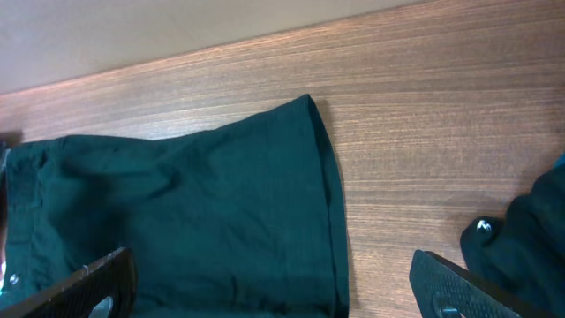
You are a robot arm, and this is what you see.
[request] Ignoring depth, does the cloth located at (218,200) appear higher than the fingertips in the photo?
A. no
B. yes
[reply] B. yes
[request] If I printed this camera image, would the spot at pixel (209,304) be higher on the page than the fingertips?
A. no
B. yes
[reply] A. no
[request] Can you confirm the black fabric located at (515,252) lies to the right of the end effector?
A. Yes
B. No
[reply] A. Yes
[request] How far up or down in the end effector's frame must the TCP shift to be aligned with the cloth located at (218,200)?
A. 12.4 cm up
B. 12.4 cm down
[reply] B. 12.4 cm down
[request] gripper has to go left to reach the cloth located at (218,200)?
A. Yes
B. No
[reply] A. Yes
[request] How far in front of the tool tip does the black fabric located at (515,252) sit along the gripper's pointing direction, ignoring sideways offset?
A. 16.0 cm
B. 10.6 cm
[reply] B. 10.6 cm
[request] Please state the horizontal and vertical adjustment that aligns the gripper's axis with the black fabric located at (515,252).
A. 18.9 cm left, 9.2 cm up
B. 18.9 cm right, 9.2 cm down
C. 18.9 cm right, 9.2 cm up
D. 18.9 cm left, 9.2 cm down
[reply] B. 18.9 cm right, 9.2 cm down
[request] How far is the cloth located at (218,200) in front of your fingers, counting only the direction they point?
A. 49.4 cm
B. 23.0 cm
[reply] B. 23.0 cm
